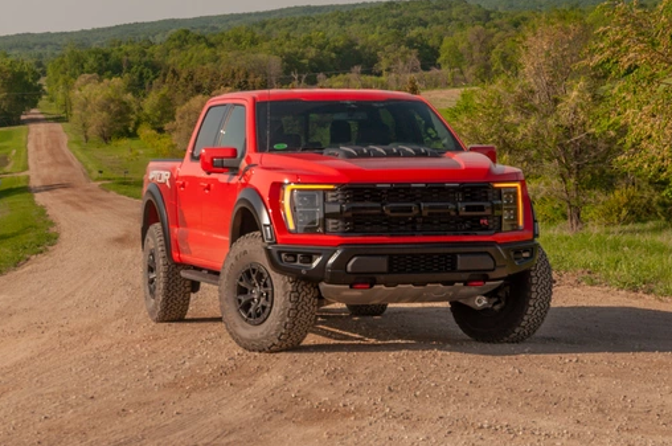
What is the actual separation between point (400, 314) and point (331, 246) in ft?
12.4

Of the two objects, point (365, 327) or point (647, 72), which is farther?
point (647, 72)

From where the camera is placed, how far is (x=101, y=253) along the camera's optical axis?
29.1 metres

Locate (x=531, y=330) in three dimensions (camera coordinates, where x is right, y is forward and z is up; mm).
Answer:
(1722, 9648, -945)

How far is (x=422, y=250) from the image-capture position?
8686mm

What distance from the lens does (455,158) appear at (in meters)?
9.28

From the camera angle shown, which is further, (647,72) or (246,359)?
(647,72)

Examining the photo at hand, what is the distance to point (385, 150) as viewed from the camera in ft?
30.6

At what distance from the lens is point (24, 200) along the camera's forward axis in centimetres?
7248

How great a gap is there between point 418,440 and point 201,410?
65.5 inches

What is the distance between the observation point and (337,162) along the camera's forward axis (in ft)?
29.3

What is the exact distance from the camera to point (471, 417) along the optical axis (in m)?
7.06

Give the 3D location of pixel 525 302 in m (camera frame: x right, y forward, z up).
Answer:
(1.66, 9.56, -0.69)

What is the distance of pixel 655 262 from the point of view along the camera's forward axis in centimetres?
1605

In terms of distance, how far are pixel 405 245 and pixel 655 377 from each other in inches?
84.6

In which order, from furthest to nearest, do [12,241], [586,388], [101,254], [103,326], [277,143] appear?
1. [12,241]
2. [101,254]
3. [103,326]
4. [277,143]
5. [586,388]

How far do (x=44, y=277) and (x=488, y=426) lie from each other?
1615 centimetres

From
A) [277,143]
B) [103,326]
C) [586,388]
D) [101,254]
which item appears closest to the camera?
[586,388]

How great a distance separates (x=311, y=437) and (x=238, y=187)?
343cm

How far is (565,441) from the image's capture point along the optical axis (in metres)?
6.51

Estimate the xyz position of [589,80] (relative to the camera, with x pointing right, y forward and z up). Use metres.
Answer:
(11.06, 47.55, 6.23)

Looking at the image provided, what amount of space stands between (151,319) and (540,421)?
20.9 feet
